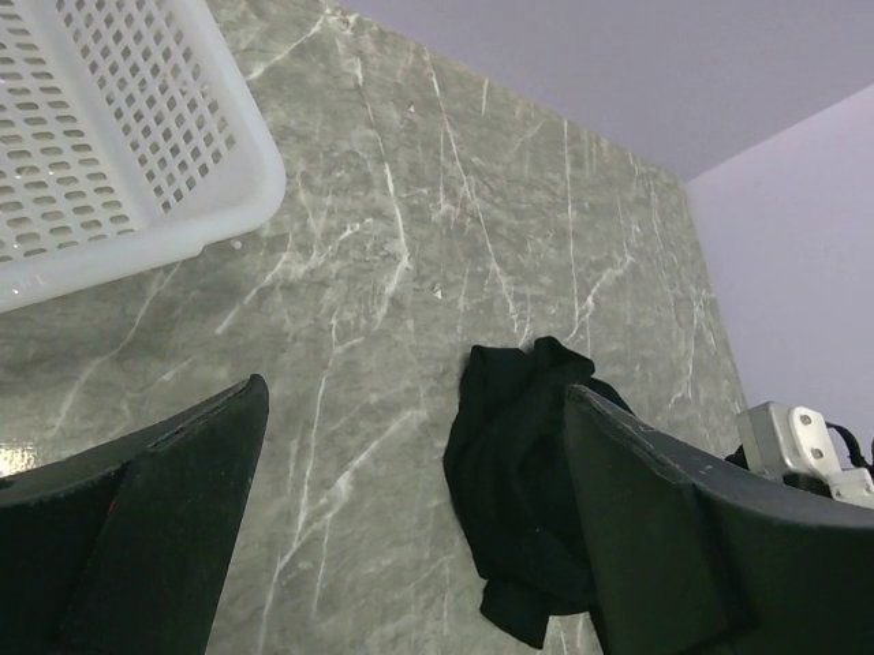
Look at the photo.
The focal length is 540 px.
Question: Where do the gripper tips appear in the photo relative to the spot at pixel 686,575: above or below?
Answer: above

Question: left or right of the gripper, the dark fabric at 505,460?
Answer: right

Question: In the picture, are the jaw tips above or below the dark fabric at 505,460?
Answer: above

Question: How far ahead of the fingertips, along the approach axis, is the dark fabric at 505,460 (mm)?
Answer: 118 mm

